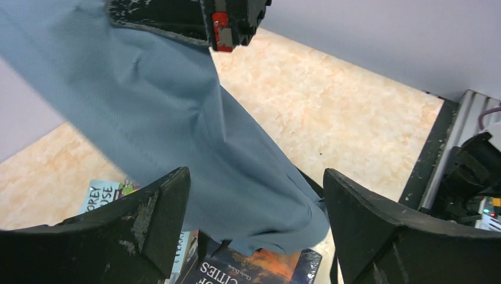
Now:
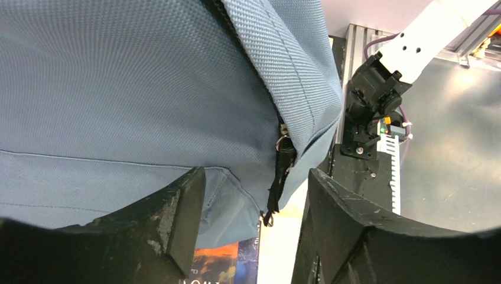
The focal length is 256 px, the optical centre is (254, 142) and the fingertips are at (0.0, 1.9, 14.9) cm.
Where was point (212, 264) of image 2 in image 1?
[266, 277]
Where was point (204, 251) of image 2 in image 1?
[262, 262]
